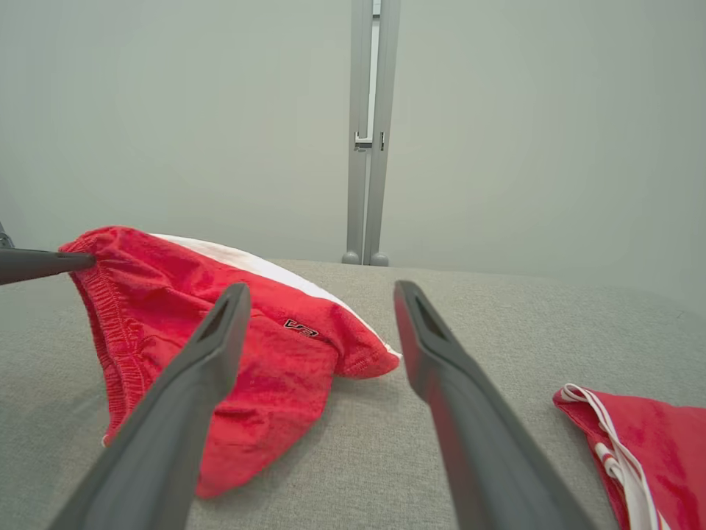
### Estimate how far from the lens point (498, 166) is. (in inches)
It's 28.9 inches away.

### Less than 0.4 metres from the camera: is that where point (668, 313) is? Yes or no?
No

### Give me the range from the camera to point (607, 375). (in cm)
Estimated at 36.5 centimetres.

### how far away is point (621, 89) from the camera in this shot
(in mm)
Depth: 652 millimetres.

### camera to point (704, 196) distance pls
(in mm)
I'd say 721 millimetres.

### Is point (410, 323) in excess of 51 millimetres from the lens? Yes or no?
Yes

